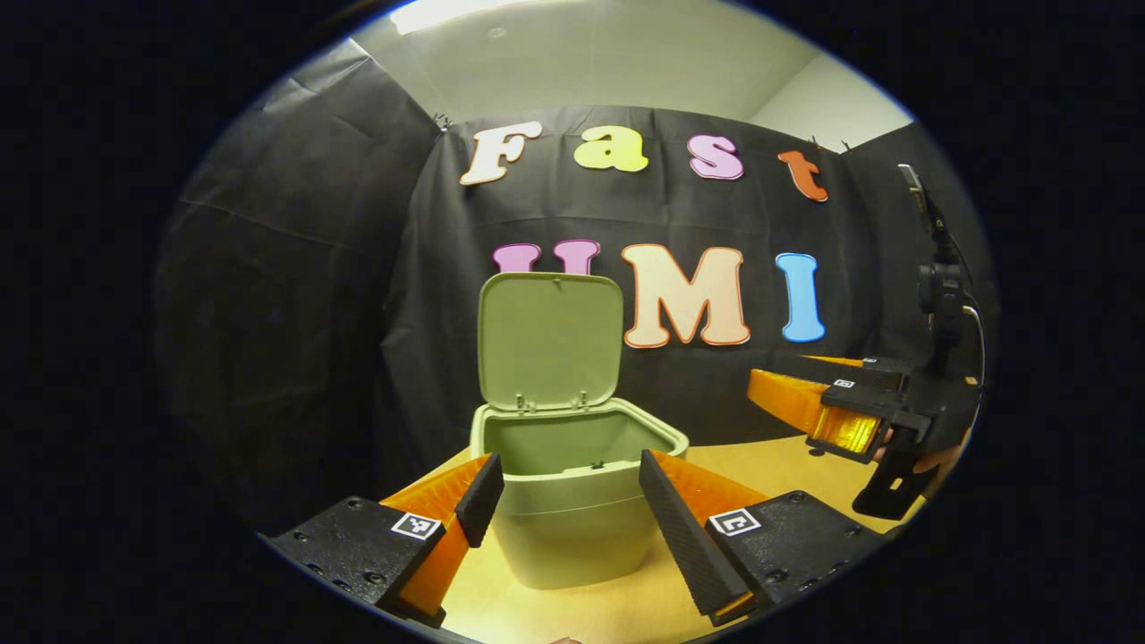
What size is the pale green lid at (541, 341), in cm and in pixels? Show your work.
True size ≈ 19.2 cm
Edge pixels: (479, 341), (621, 341)
Size in pixels = 621 − 479 = 142 px
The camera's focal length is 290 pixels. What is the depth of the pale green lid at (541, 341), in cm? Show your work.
Depth = focal length × true size / size in pixels = 290 × 19.2 / 142 = 39.2 cm
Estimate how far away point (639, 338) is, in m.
0.73
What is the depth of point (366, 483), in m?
0.61
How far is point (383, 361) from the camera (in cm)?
78.9
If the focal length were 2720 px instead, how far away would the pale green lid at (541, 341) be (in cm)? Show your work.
Depth = focal length × true size / size in pixels = 2720 × 19.2 / 142 = 367.8 cm
